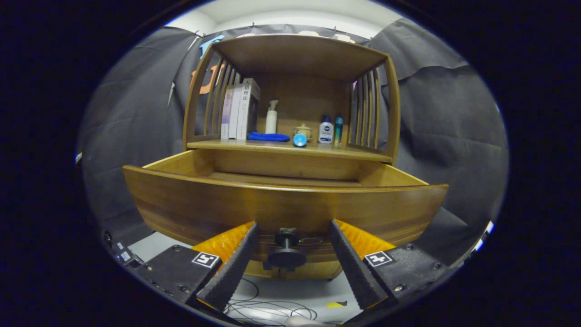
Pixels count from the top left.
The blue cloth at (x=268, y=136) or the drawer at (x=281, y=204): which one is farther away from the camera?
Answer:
the blue cloth
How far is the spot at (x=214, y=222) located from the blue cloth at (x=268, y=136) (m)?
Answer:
0.415 meters
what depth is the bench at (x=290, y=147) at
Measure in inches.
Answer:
12.7 inches
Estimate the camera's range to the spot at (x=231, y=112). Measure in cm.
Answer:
46.6 centimeters
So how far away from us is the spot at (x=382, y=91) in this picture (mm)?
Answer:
835 millimeters
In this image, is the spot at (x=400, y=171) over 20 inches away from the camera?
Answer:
no
